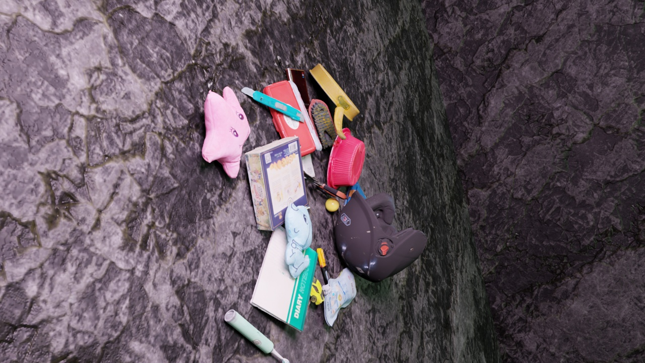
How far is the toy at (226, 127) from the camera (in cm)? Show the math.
Edges: (232, 89), (226, 174)
Physical size: about 17.3 cm
Size in pixels = sqrt((232 - 226)^2 + (174 - 89)^2) = 85 px
Focal length: about 460 px
Depth = focal length * physical size / size in pixels = 460 * 17.3 / 85 = 93.6 cm
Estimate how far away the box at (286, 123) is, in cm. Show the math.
Edges: (275, 82), (306, 155)
Physical size: about 20.6 cm
Size in pixels = sqrt((306 - 275)^2 + (155 - 82)^2) = 79 px
Depth = focal length * physical size / size in pixels = 460 * 20.6 / 79 = 119.9 cm
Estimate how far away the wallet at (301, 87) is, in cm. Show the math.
Edges: (296, 68), (306, 107)
Physical size: about 11.4 cm
Size in pixels = sqrt((306 - 296)^2 + (107 - 68)^2) = 40 px
Depth = focal length * physical size / size in pixels = 460 * 11.4 / 40 = 131.1 cm
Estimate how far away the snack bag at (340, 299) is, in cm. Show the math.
Edges: (346, 268), (331, 326)
Physical size: about 16.4 cm
Size in pixels = sqrt((346 - 331)^2 + (326 - 268)^2) = 60 px
Depth = focal length * physical size / size in pixels = 460 * 16.4 / 60 = 125.7 cm
